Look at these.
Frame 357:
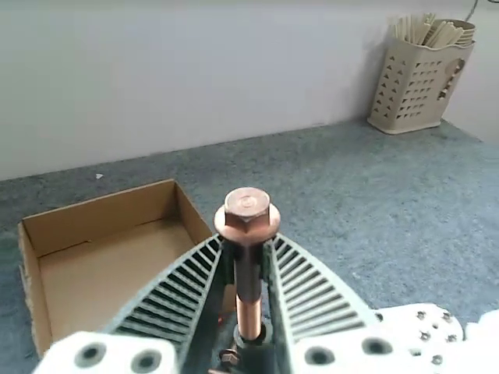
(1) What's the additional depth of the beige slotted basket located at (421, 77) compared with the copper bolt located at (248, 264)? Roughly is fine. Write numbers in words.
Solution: fifty-three centimetres
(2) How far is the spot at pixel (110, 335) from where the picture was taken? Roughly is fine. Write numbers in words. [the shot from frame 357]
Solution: eight centimetres
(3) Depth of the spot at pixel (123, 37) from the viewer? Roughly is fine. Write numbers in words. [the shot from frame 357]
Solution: forty-three centimetres
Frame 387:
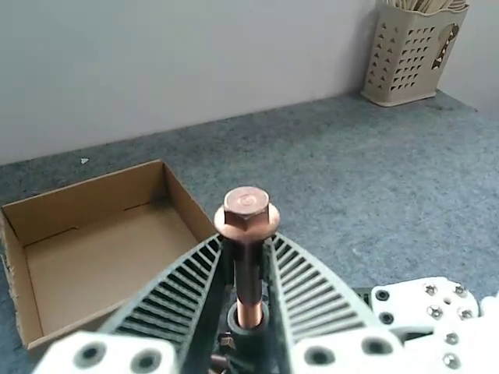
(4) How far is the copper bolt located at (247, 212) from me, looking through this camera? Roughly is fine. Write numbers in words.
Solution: eleven centimetres
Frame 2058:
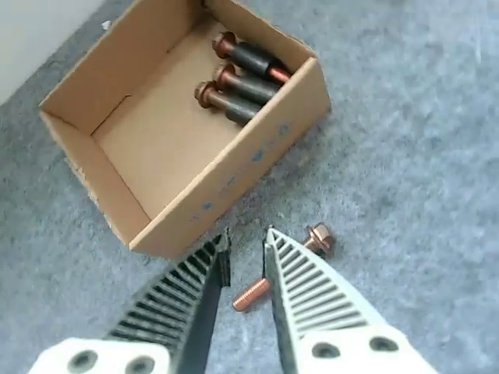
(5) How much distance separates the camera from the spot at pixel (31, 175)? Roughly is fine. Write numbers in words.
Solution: thirty-three centimetres
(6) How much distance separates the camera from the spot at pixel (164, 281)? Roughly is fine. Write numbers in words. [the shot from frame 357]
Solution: ten centimetres
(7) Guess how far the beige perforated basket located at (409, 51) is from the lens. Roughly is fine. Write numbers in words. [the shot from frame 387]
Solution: sixty-three centimetres
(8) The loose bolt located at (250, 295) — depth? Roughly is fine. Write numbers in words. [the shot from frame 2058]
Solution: twenty-one centimetres
